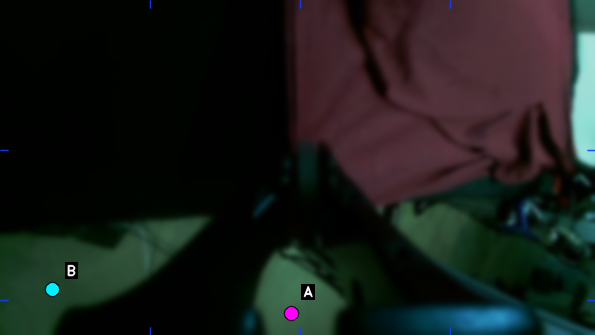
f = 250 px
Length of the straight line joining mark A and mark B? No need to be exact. 87 cm
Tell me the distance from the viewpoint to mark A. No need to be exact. 117 cm
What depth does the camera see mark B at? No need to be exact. 69 cm
